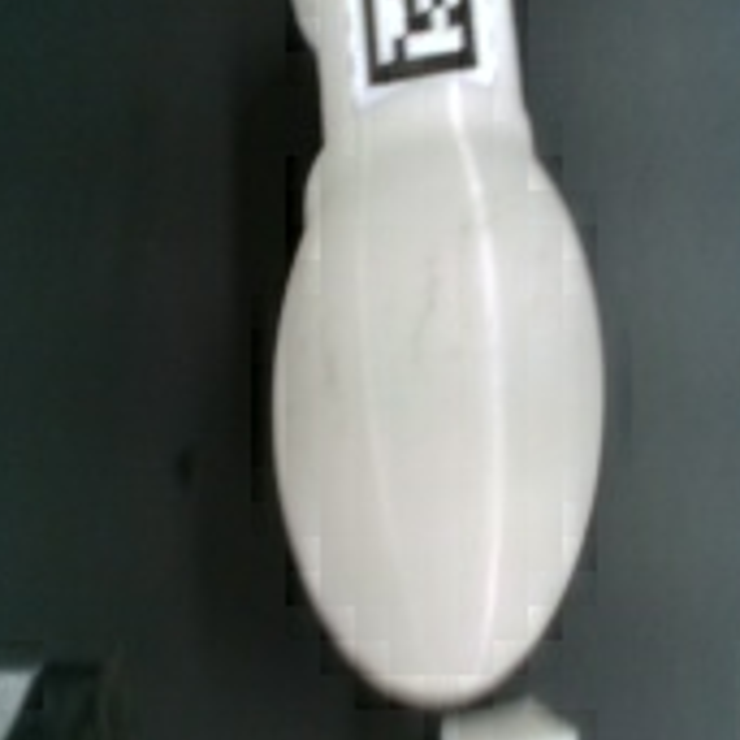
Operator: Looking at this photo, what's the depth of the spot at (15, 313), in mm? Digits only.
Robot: 155
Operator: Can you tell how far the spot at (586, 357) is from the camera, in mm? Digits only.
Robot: 111
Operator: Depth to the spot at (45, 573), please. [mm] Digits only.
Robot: 151
